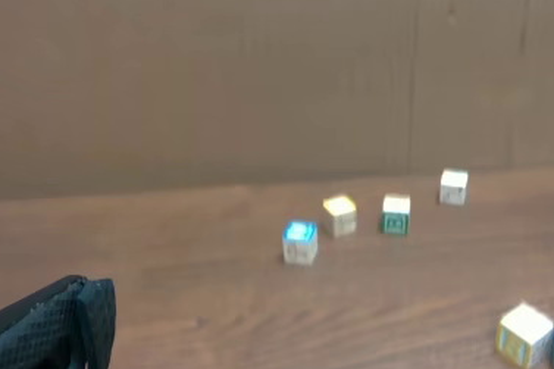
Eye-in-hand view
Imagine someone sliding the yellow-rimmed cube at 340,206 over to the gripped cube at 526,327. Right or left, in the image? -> right
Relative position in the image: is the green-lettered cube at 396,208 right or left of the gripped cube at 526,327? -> left
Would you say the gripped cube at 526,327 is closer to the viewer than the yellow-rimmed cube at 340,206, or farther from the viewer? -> closer
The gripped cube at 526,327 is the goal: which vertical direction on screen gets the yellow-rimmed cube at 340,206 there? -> down
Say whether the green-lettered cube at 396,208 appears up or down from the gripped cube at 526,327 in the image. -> up
